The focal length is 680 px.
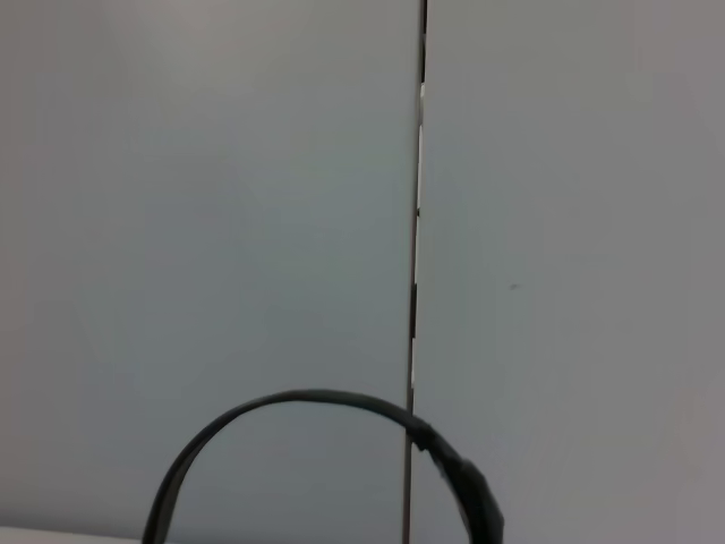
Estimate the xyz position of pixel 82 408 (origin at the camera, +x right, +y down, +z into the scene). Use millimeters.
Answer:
(-240, 113, 578)

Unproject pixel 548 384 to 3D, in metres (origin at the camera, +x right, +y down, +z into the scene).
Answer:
(0.134, 0.083, 0.516)

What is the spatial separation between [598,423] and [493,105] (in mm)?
253

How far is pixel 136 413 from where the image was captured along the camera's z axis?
1.868 feet

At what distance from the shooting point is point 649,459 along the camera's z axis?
0.503 meters

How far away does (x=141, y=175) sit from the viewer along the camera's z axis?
0.582m

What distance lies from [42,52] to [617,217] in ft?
1.646

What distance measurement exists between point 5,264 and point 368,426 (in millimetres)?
342

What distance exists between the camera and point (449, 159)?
0.541m

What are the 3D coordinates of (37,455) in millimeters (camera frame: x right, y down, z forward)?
(-278, 152, 581)

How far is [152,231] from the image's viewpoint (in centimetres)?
57.7

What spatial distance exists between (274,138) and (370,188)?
91mm

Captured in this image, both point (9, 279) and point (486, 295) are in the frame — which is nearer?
point (486, 295)

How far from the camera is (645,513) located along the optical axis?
50.1cm

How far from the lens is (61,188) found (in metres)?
0.592

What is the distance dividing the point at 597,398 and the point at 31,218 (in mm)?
487

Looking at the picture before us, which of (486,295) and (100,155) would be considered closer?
(486,295)

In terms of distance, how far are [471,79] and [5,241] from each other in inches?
16.42

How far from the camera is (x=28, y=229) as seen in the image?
59.4 centimetres

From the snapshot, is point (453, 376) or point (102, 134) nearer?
point (453, 376)

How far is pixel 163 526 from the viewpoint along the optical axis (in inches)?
21.98
